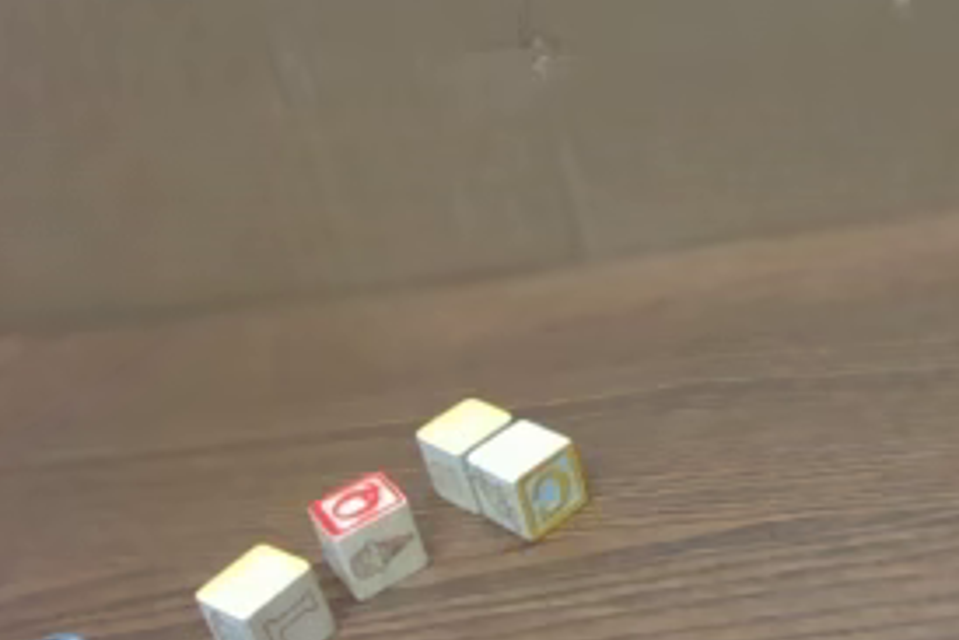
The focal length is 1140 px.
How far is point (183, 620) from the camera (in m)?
0.432
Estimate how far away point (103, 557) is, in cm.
48.2
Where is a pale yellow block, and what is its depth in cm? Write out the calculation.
Position in the image: (453, 435)
Opposite edges: (441, 494), (471, 401)
Size in the image = √((471 - 441)² + (494 - 401)²) = 98 px
Physical size ≈ 3.9 cm
Depth = focal length · physical size / size in the image = 1140 · 3.9 / 98 = 45.4 cm
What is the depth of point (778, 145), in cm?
61.7
